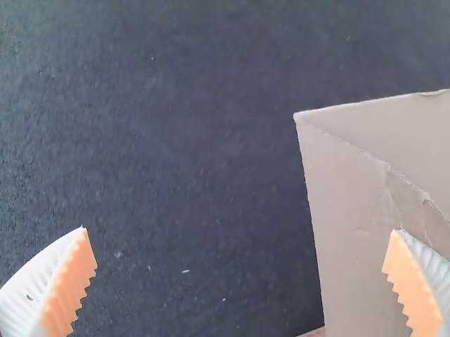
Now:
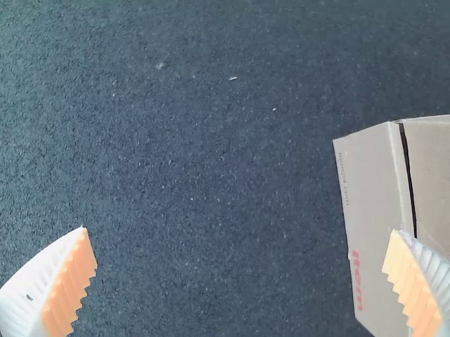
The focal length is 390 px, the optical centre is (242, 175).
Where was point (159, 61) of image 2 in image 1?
[117, 250]
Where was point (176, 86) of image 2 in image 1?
[133, 275]
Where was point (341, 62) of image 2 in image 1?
[288, 249]
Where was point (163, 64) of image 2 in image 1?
[121, 253]
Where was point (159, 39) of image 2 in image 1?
[117, 227]
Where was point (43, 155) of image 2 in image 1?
hidden
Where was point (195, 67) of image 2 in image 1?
[150, 259]
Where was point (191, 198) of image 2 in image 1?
out of view
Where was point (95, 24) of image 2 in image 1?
[57, 201]
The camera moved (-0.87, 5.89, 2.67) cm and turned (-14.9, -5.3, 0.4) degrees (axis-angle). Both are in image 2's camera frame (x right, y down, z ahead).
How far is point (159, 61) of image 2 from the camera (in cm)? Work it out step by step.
Same point in image 1: (117, 250)
Lens distortion: too large to triangulate
Estimated depth: about 23.8 cm
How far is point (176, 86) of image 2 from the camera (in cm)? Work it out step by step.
Same point in image 1: (133, 275)
Lens distortion: too large to triangulate
Estimated depth: about 23.9 cm
